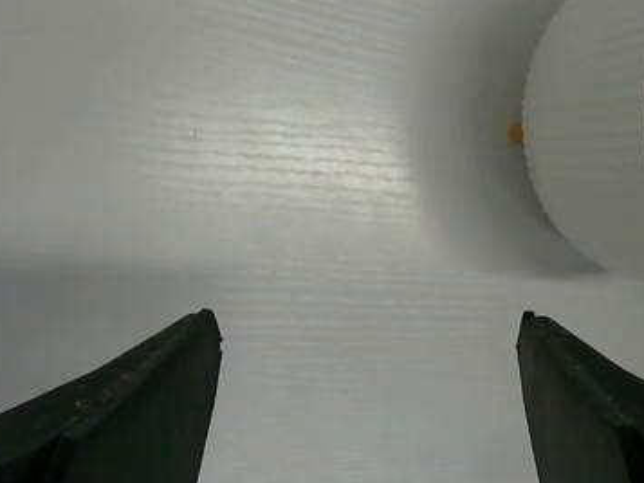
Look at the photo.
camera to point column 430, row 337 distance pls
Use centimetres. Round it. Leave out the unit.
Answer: 31
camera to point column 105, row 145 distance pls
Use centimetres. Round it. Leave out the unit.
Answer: 26
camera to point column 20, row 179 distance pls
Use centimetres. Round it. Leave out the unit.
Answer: 25
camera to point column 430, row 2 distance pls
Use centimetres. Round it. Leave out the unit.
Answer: 29
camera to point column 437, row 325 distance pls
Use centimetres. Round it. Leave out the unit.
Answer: 31
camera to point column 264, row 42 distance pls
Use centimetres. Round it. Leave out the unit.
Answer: 27
